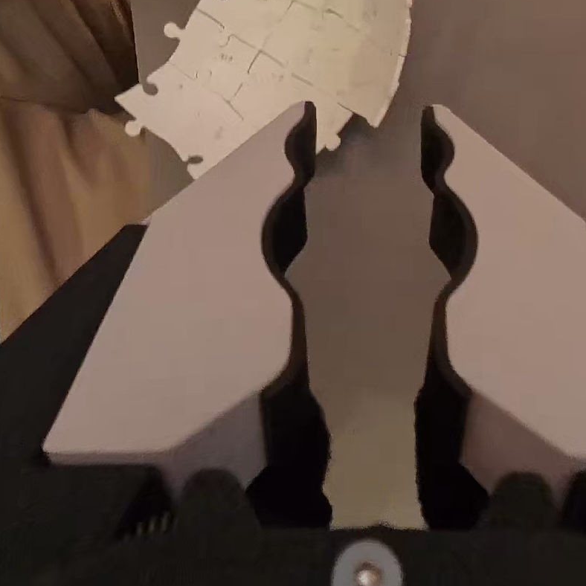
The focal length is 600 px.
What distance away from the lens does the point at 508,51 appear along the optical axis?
0.182m

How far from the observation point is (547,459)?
0.216 feet

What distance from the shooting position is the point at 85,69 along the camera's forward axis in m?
0.404

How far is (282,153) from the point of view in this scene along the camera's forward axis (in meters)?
0.109

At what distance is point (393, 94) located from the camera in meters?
0.187

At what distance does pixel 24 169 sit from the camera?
338mm

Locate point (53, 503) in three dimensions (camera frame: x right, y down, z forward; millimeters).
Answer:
(-22, 19, 67)

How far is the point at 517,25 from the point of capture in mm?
179

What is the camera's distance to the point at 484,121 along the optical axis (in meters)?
0.188

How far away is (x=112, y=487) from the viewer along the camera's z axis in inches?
2.68
